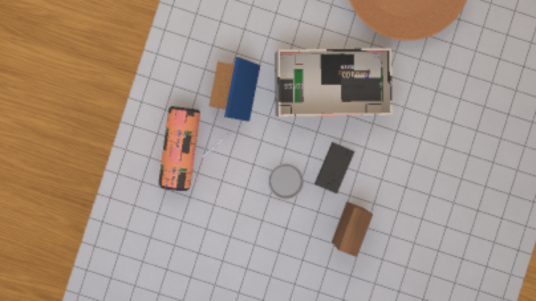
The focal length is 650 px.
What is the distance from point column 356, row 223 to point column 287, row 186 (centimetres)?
13.2 cm

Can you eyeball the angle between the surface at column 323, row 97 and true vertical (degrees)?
90 deg

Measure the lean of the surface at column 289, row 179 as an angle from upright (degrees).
90 deg

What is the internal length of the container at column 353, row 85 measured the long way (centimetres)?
17.4 cm

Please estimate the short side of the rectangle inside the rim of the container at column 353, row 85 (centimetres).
10.0 cm

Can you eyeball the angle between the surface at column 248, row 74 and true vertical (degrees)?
28 deg

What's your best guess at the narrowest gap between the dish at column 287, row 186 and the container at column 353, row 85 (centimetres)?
7.9 cm

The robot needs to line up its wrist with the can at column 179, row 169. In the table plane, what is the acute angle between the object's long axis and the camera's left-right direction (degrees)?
82 deg

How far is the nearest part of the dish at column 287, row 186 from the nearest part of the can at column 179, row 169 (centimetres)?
12.7 cm

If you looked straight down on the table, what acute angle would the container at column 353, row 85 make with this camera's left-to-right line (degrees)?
1 deg

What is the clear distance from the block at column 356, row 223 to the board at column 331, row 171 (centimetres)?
2.3 cm

